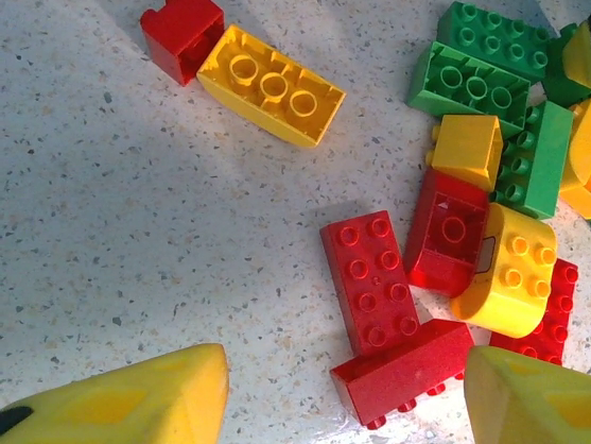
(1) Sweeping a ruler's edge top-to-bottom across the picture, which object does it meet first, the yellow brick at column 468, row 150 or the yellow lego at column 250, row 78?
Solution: The yellow lego
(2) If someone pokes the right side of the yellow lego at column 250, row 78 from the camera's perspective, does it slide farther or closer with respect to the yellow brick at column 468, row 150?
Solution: Farther
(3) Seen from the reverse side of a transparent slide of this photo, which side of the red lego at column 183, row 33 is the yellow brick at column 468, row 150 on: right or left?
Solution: Left
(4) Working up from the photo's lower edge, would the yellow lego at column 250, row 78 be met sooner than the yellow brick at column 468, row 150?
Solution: No
